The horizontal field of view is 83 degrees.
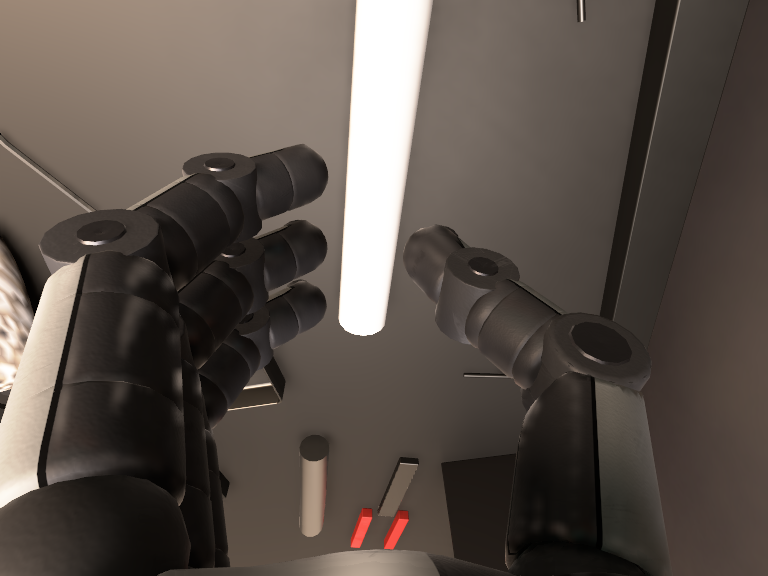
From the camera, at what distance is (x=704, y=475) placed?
1289 millimetres

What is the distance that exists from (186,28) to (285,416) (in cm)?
48.7

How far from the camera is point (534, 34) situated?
331mm

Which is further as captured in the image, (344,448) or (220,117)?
(344,448)

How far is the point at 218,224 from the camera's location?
8.9 centimetres

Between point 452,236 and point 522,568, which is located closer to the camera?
point 522,568

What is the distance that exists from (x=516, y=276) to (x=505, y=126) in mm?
304

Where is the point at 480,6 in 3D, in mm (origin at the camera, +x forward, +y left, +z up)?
(318, -71, 207)

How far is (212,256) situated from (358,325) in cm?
36.0

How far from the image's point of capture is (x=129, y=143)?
37.3cm

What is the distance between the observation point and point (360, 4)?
0.28 meters

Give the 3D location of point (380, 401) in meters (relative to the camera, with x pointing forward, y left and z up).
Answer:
(0.612, 0.005, -0.160)

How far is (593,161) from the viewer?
397 millimetres

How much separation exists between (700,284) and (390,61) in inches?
48.08

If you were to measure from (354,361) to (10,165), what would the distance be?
39.6cm

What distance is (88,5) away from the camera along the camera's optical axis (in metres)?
0.31

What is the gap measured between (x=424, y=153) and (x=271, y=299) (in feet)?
0.95

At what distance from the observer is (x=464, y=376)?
0.57 meters

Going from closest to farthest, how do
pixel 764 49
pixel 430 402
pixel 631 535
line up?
pixel 631 535
pixel 430 402
pixel 764 49

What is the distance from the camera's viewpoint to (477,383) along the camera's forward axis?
0.59 metres

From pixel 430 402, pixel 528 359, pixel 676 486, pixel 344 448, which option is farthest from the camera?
pixel 676 486

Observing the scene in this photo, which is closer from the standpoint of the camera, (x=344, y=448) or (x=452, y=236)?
(x=452, y=236)

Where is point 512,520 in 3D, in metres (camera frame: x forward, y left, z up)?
(0.071, -0.021, -0.038)
